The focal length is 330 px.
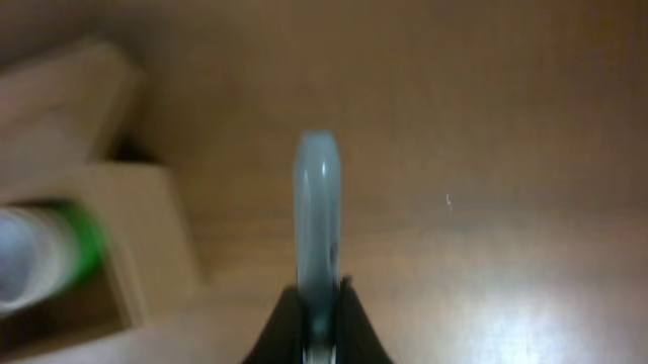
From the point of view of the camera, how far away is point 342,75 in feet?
1.078

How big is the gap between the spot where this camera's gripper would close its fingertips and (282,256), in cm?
24.9

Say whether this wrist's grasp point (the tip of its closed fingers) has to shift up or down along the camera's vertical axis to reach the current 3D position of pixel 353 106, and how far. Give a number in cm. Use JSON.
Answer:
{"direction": "up", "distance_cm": 10.9}

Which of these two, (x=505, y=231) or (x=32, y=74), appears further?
(x=32, y=74)

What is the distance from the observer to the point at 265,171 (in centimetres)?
33.8

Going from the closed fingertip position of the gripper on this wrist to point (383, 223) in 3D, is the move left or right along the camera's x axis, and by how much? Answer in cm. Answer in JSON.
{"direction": "right", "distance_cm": 6.2}

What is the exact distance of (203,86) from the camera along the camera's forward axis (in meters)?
0.343

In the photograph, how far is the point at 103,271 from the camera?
0.355 meters

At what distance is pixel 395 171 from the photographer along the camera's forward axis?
0.325 meters

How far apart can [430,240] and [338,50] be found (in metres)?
0.210

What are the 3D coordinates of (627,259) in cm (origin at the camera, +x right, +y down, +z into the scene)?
(28.8, 7.4, 30.6)

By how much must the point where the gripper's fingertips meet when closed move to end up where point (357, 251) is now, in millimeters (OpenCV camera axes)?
(37, 36, 235)

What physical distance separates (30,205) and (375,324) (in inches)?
13.29

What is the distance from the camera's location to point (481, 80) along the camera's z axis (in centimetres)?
31.6

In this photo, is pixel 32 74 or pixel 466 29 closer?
pixel 466 29

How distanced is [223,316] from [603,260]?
0.379m

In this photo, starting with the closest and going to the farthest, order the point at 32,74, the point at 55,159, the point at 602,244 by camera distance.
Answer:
1. the point at 55,159
2. the point at 602,244
3. the point at 32,74

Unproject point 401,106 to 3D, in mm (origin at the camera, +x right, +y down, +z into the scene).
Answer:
(79, -73, 324)

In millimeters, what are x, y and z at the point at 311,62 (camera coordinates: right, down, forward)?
(-10, -120, 332)

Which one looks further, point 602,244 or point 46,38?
point 46,38

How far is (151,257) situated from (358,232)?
189 millimetres

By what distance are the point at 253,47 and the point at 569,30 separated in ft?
1.003

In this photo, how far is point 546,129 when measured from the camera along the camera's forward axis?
1.020 feet

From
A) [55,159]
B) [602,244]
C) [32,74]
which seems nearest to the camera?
[55,159]

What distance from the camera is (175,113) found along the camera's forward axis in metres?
0.346

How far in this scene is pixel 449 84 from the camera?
1.046 ft

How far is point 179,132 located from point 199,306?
18.6 centimetres
